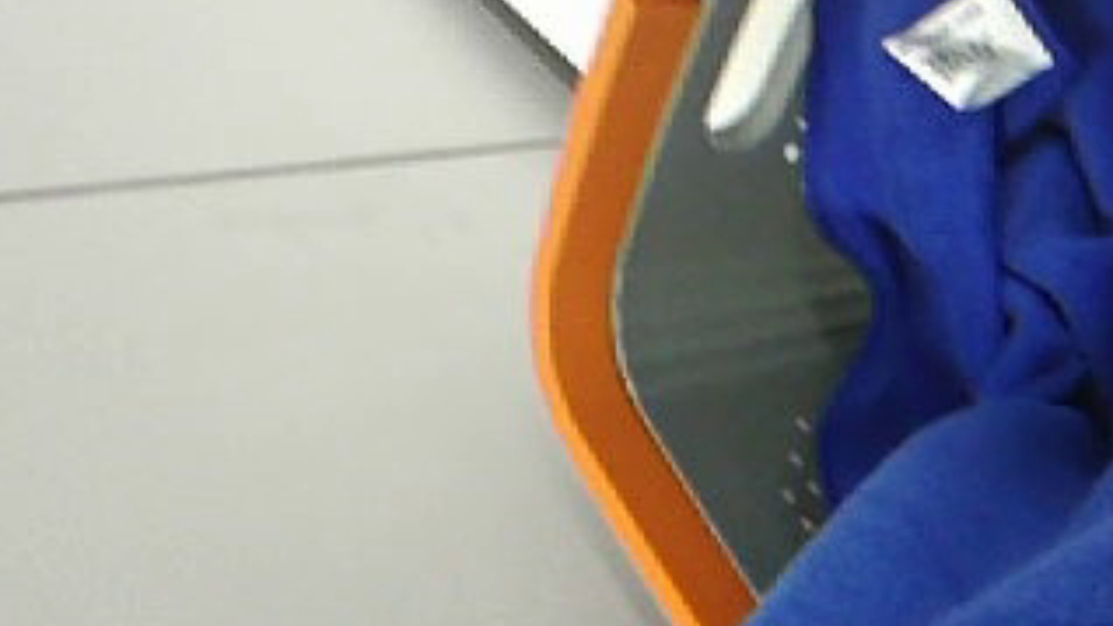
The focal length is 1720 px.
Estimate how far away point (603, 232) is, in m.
0.504
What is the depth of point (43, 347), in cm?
60.9
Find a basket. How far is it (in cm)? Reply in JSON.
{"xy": [607, 456], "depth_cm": 50.5}
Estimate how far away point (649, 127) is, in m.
0.483
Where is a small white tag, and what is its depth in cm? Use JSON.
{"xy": [971, 47], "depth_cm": 44.6}
